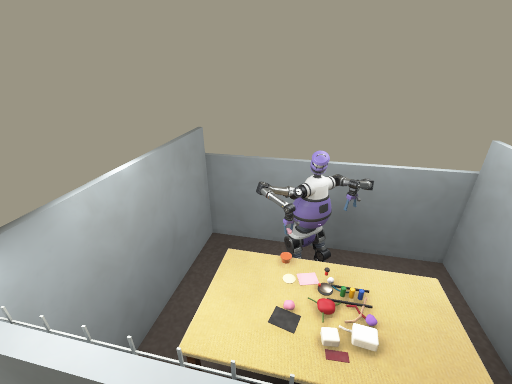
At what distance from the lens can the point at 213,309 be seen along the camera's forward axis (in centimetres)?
175.2

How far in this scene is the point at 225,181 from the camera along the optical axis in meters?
3.40

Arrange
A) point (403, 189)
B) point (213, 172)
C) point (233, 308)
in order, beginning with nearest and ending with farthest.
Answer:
point (233, 308)
point (403, 189)
point (213, 172)

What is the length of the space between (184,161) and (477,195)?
121.44 inches

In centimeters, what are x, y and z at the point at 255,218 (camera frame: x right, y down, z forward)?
(-0.7, 36.4, 354.7)

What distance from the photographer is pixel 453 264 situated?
117.35 inches

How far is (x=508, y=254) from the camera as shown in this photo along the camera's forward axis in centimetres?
219.6

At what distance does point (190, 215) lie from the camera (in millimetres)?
3045

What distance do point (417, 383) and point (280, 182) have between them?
2255 millimetres

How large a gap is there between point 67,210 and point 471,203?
3.62 meters

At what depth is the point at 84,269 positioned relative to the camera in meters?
1.63

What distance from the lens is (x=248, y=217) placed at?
11.700 feet

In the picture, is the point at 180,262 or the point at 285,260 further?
the point at 180,262

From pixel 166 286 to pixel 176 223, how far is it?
0.65 metres

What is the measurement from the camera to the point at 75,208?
5.011 ft

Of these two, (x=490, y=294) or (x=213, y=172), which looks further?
(x=213, y=172)

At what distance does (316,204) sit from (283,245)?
4.418ft

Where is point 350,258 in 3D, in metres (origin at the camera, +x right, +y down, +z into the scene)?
(1.207, 0.849, 3.300)

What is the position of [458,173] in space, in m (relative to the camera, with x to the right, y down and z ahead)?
(2.137, -0.195, 2.726)

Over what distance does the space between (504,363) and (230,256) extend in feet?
7.96

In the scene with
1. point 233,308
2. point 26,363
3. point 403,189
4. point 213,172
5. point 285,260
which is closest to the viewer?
point 26,363

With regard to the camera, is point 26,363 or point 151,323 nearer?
point 26,363

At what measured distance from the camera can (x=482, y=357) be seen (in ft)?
7.16
